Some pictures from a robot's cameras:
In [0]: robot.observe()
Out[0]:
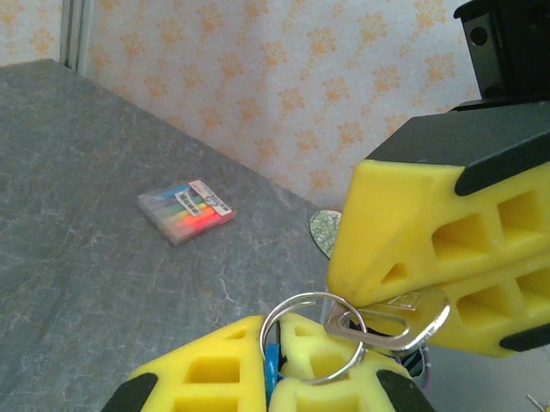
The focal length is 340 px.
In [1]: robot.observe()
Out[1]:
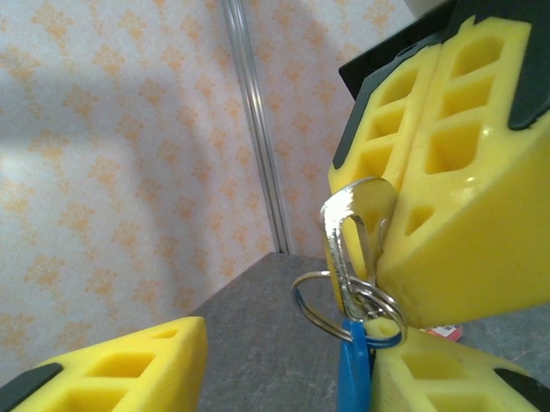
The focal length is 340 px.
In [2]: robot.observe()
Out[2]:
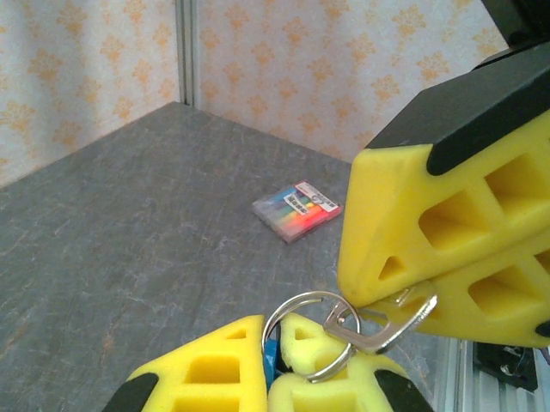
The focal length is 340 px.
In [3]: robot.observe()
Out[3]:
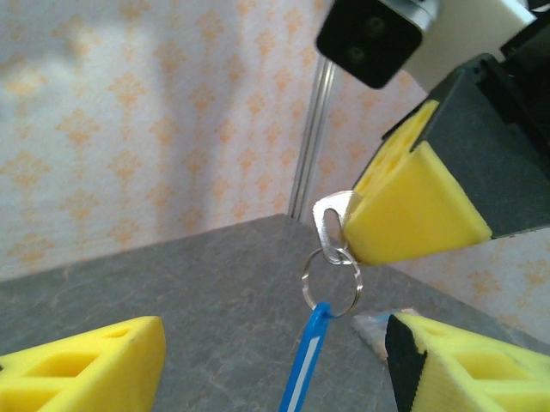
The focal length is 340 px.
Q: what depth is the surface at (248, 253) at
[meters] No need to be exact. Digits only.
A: 0.70
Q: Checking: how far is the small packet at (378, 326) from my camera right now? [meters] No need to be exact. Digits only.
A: 0.51
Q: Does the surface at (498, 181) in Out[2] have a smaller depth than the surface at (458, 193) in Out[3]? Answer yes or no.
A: yes
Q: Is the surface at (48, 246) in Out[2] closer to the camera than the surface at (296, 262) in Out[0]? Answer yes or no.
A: yes
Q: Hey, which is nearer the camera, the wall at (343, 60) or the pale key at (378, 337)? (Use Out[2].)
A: pale key
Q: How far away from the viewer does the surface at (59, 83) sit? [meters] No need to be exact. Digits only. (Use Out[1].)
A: 0.54
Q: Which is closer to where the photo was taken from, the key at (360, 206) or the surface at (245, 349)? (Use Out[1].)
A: key at (360, 206)
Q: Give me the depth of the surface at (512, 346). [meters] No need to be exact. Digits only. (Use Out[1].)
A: 0.49
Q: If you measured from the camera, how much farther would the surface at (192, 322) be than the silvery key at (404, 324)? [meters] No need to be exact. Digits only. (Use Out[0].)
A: 0.34
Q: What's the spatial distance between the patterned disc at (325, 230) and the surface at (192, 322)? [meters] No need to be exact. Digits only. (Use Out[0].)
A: 0.35
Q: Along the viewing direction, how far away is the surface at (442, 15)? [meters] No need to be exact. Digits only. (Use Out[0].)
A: 0.57
